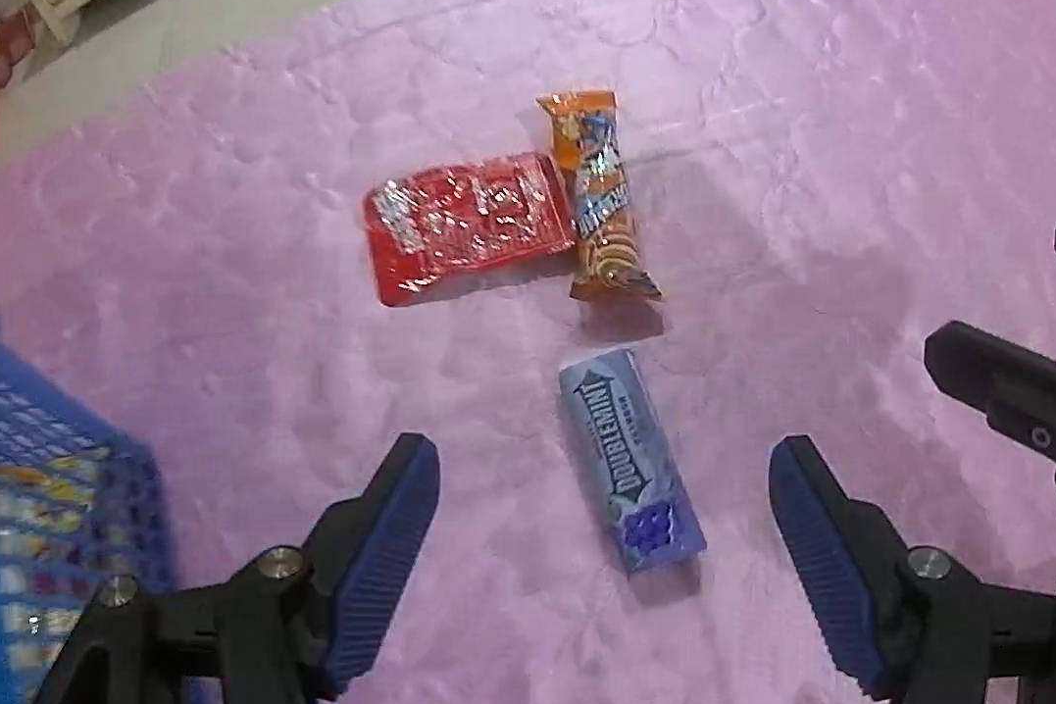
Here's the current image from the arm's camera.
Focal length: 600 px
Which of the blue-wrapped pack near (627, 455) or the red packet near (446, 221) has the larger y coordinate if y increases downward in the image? The blue-wrapped pack
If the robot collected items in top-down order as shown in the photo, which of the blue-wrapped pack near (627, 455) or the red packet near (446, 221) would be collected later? The blue-wrapped pack
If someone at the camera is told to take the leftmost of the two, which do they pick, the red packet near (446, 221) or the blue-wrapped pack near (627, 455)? The red packet
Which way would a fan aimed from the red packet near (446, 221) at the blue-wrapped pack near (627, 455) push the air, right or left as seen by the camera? Right
